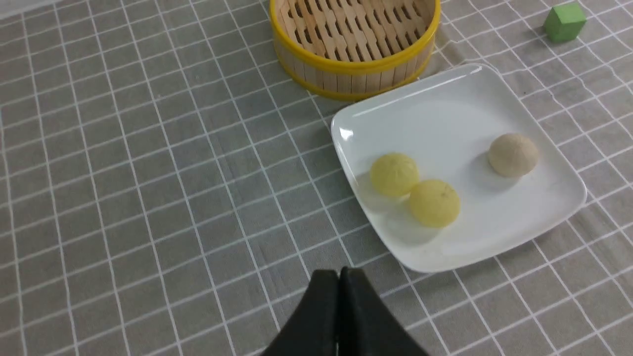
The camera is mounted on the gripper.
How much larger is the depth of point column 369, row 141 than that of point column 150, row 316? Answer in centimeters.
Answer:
7.9 centimetres
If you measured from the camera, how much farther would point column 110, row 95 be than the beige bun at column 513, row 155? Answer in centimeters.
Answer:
10.8 centimetres
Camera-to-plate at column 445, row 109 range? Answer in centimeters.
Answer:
55.7 centimetres
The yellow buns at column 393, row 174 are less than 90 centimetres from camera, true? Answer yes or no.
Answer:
yes
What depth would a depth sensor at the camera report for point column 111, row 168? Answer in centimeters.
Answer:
54.0 centimetres
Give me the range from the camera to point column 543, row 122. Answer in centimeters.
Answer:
55.5 centimetres
